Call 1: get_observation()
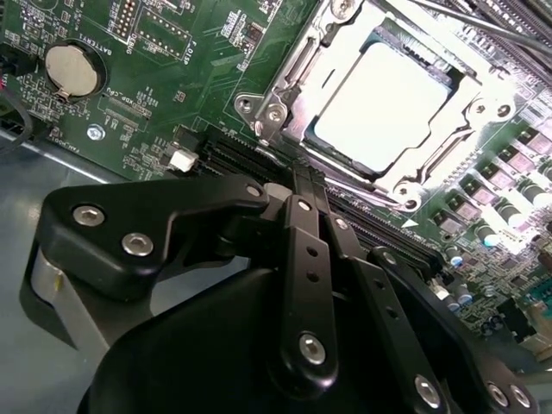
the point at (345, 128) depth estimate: 0.142 m
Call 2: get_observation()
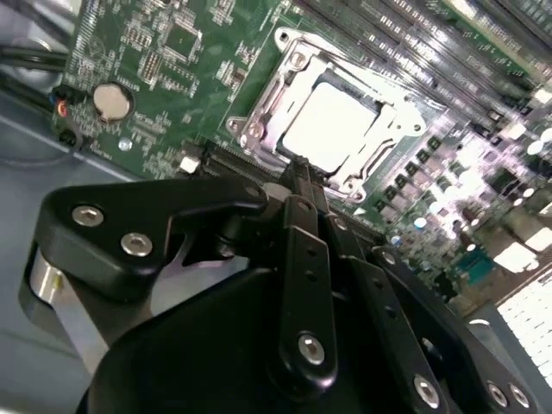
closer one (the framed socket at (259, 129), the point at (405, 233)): the framed socket at (259, 129)
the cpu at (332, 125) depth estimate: 0.196 m
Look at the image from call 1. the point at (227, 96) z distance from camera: 0.144 m
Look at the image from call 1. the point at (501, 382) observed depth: 0.081 m
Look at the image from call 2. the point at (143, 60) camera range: 0.186 m
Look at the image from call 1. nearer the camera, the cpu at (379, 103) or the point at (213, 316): the point at (213, 316)
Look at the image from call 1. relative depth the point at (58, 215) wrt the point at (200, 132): -0.073 m
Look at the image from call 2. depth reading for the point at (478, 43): 0.165 m
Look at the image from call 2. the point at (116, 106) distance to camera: 0.194 m
